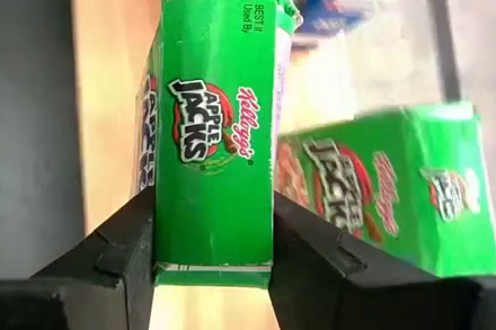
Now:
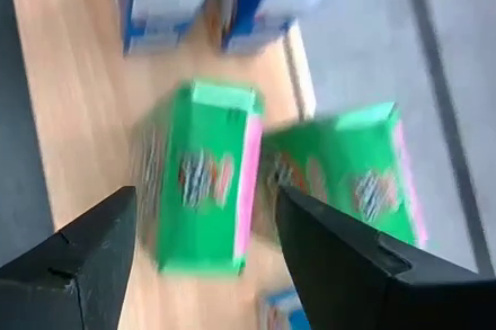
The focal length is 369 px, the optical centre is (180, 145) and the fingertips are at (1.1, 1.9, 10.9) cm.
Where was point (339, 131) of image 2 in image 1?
[424, 121]
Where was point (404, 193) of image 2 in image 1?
[485, 196]
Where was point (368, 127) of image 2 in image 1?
[451, 123]
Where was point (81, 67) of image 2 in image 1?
[133, 48]
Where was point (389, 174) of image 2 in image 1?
[470, 174]
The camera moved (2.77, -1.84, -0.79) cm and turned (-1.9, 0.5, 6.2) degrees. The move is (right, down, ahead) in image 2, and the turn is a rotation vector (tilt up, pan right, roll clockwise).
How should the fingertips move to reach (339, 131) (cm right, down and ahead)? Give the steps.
In image 1: (424, 121)
Lens distortion: small
Corrected for the turn = (424, 121) rotated by (1.9, -0.5, -6.2) degrees = (416, 83)
Shift in x = 416 - 339 = 77 px
Pixels from centre = 416 - 180 = 236 px
Depth = (focal length * move right - pixels from centre * move ahead) / shift = (369 * 2.77 - 236 * (-0.79)) / 77 = (1022.13 - (-186.44)) / 77 = 1208.57 / 77 = 15.7 cm
Right of the camera = (x - centre x) * depth / focal length = (339 - 180) * 15.7 / 369 = 6.8 cm
Down from the camera = (y - centre y) * depth / focal length = (131 - 145) * 15.7 / 369 = -0.6 cm
Offset = (right, down, depth) - fingertips = (6.8, -0.6, 15.7) - (1.1, 1.9, 10.9) = (5.7, -2.5, 4.8) cm
Between the fingers? no
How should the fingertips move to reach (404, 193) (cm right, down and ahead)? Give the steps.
In image 1: (485, 196)
Lens distortion: small
Corrected for the turn = (485, 196) rotated by (1.9, -0.5, -6.2) degrees = (482, 151)
Shift in x = 482 - 404 = 78 px
Pixels from centre = 482 - 180 = 302 px
Depth = (focal length * move right - pixels from centre * move ahead) / shift = (369 * 2.77 - 302 * (-0.79)) / 78 = (1022.13 - (-238.58)) / 78 = 1260.71 / 78 = 16.2 cm
Right of the camera = (x - centre x) * depth / focal length = (404 - 180) * 16.2 / 369 = 9.8 cm
Down from the camera = (y - centre y) * depth / focal length = (193 - 145) * 16.2 / 369 = 2.1 cm
Offset = (right, down, depth) - fingertips = (9.8, 2.1, 16.2) - (1.1, 1.9, 10.9) = (8.7, 0.2, 5.3) cm
Between the fingers? no
